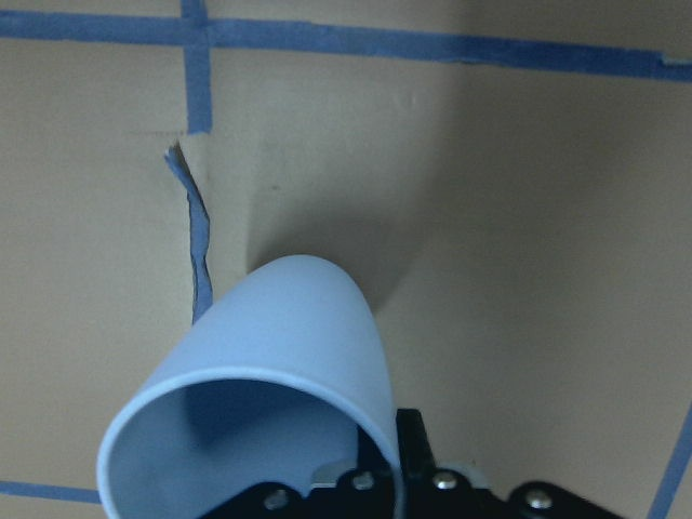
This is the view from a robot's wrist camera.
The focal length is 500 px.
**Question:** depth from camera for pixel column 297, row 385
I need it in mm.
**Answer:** It's 116 mm away.

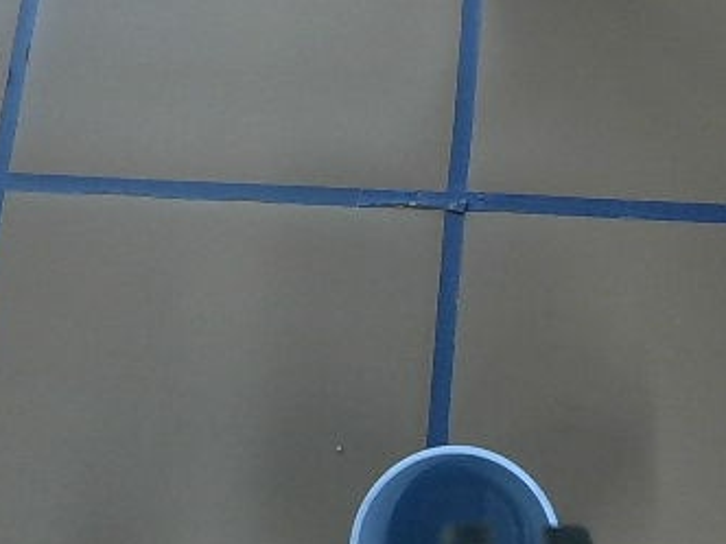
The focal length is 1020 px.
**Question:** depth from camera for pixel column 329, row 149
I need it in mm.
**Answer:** It's 528 mm away.

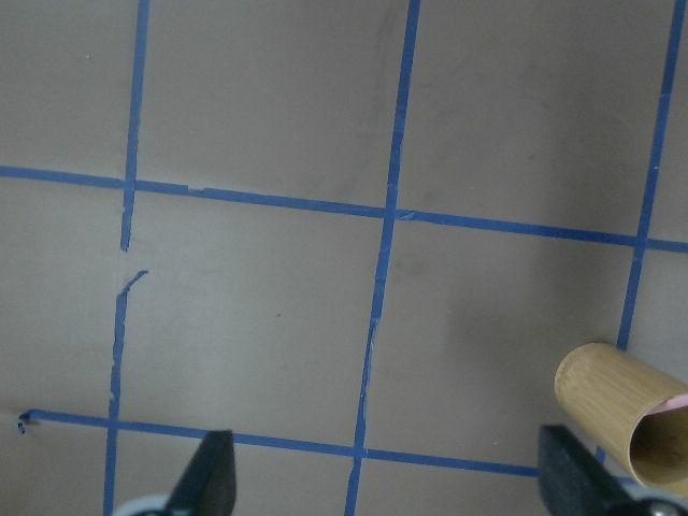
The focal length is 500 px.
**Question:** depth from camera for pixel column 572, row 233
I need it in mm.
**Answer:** It's 467 mm away.

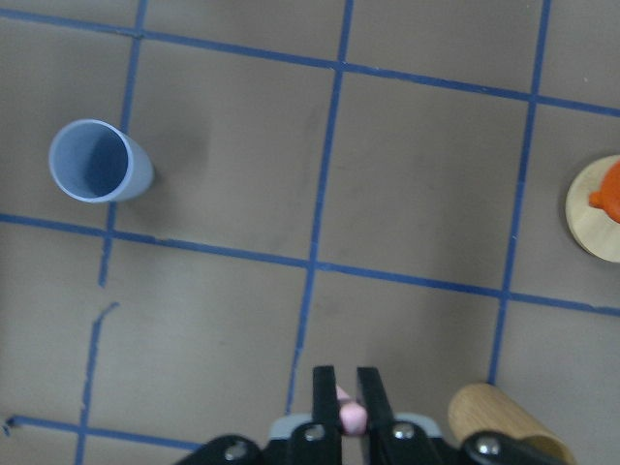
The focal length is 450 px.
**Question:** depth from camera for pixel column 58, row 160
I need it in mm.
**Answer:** It's 441 mm away.

